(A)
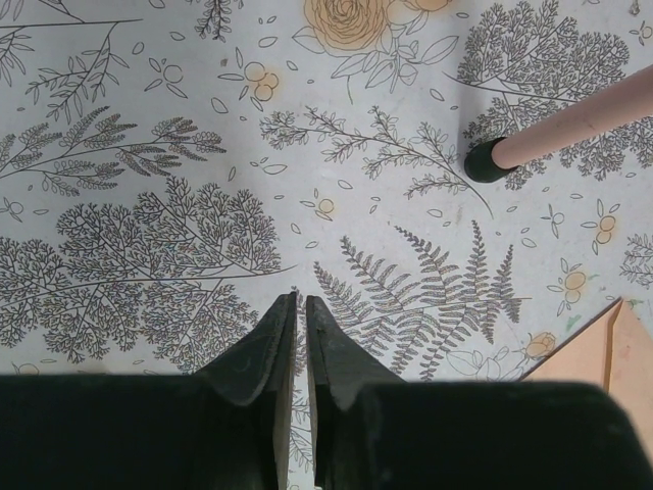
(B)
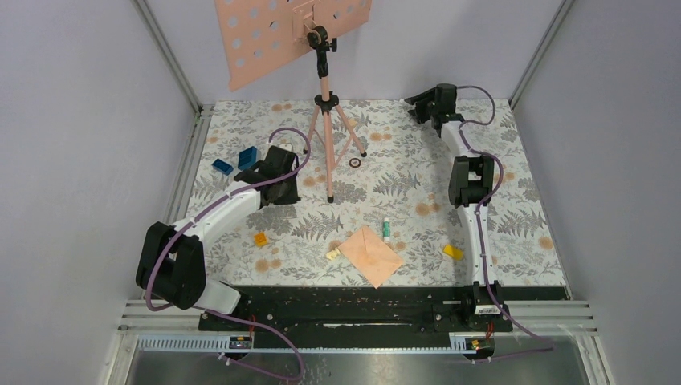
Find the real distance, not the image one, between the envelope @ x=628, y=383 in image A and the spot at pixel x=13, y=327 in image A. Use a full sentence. The real-world distance between the envelope @ x=628, y=383 in image A and the spot at pixel x=13, y=327 in image A is approximately 36.0 centimetres.
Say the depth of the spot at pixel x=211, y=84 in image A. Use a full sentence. Measured from the camera, the spot at pixel x=211, y=84 in image A is 20.0 centimetres away.
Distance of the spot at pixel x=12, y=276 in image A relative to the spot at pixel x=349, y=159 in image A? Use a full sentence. The vector from the spot at pixel x=349, y=159 in image A to the spot at pixel x=12, y=276 in image A has a length of 17.6 centimetres.
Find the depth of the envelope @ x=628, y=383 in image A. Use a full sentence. Relative to the camera, the envelope @ x=628, y=383 in image A sits at a depth of 28.4 centimetres.
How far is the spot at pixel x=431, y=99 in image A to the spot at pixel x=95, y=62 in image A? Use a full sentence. From the spot at pixel x=431, y=99 in image A to the spot at pixel x=95, y=62 in image A it is 15.7 centimetres.
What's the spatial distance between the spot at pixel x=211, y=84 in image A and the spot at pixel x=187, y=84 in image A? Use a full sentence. As the crow flies, the spot at pixel x=211, y=84 in image A to the spot at pixel x=187, y=84 in image A is 1.1 centimetres.
